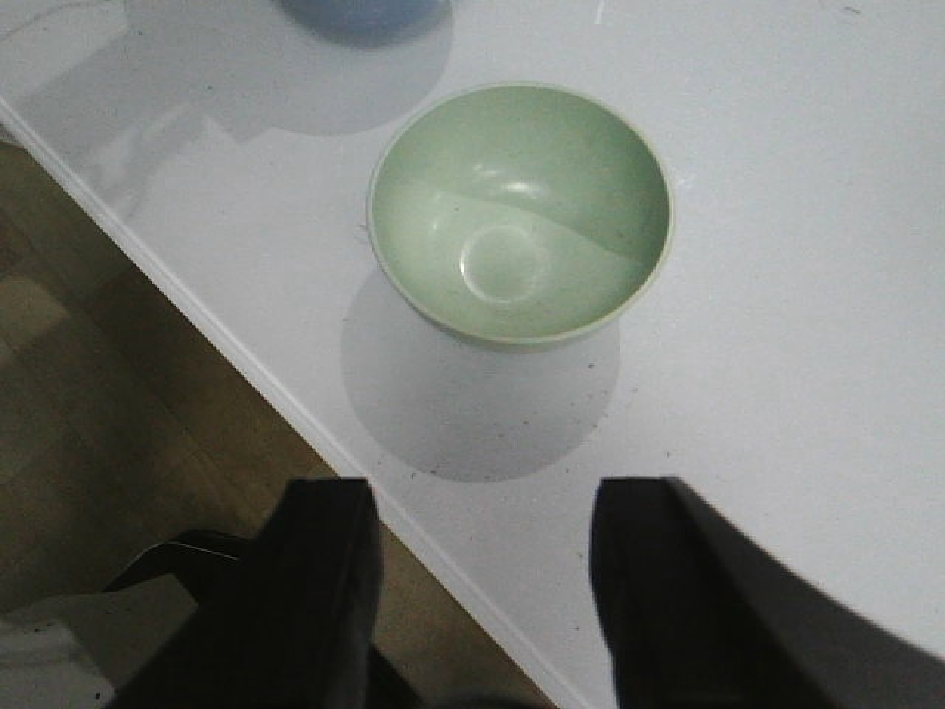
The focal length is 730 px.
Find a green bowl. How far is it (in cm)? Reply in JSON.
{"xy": [520, 210], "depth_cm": 36.5}
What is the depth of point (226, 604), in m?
0.083
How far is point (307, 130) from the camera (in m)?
0.409
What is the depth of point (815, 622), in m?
0.075
